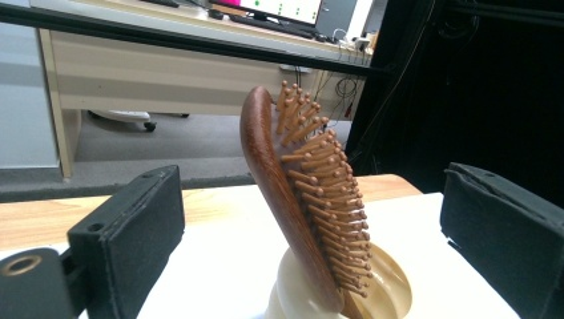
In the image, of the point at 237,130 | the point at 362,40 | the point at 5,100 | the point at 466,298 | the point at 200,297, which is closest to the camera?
the point at 200,297

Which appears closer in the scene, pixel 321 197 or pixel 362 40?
pixel 321 197

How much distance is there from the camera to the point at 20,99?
1.022m

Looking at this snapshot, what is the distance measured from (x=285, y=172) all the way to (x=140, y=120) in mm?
1812

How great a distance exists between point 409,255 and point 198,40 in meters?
0.845

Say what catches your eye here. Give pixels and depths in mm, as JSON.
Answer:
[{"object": "cup", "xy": [389, 285], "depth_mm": 209}, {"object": "brush", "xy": [293, 200], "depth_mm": 120}]

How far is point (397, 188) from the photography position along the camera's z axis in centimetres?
56.2

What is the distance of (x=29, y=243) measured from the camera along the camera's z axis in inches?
11.32

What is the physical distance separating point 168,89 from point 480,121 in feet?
4.395

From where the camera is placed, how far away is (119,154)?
147.4cm

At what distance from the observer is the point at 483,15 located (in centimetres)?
109.6

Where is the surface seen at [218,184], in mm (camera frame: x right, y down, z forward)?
(-321, 123, 1453)

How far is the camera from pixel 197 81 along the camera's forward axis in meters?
1.286

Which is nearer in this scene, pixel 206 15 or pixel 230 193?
pixel 230 193

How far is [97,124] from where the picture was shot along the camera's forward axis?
66.44 inches

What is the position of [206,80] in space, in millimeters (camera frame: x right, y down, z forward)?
(-342, -357, 1300)

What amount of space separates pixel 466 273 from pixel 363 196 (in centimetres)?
18.6

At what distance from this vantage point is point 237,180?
152.3cm
